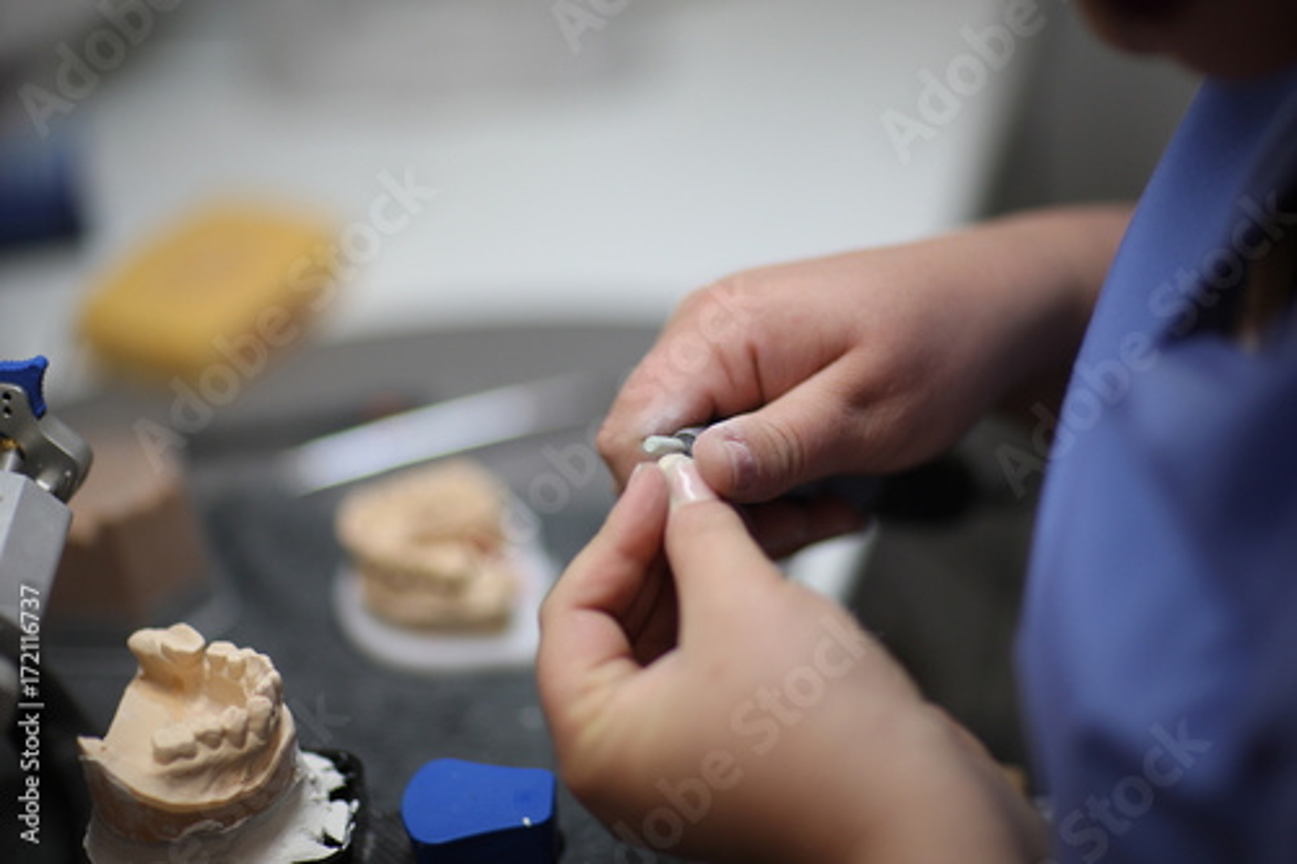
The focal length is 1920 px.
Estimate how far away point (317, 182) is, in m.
0.959
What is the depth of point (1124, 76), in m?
0.957
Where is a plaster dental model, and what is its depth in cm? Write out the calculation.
Pixel: (208, 764)
Edge pixels: (120, 704), (338, 847)
Apparent size = √((338 - 120)² + (847 - 704)²) = 261 px
Real size ≈ 6.7 cm
Distance = focal length · real size / apparent size = 1920 · 6.7 / 261 = 49.3 cm
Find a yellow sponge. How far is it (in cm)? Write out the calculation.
Pixel: (214, 291)
Edge pixels: (86, 341), (333, 245)
Apparent size = √((333 - 86)² + (341 - 245)²) = 265 px
Real size ≈ 11.6 cm
Distance = focal length · real size / apparent size = 1920 · 11.6 / 265 = 84.0 cm
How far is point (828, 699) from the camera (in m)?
0.479
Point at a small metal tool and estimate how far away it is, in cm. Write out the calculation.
Pixel: (444, 432)
Edge pixels: (278, 473), (610, 385)
Apparent size = √((610 - 278)² + (473 - 385)²) = 343 px
Real size ≈ 14.0 cm
Distance = focal length · real size / apparent size = 1920 · 14.0 / 343 = 78.4 cm
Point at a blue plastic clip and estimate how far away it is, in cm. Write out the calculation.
Pixel: (481, 813)
Edge pixels: (403, 808), (553, 818)
Apparent size = √((553 - 403)² + (818 - 808)²) = 150 px
Real size ≈ 4.0 cm
Distance = focal length · real size / apparent size = 1920 · 4.0 / 150 = 51.2 cm
